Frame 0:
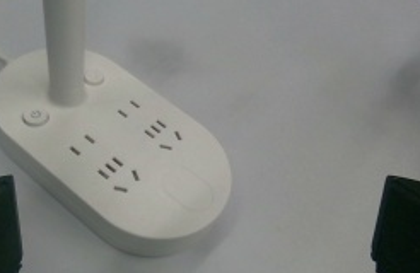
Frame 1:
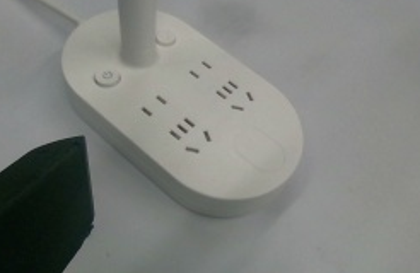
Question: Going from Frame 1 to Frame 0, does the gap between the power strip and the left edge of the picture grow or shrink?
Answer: Shrink.

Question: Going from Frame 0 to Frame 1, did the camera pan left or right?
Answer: Left.

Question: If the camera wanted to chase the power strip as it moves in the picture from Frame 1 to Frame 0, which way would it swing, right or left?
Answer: Left.

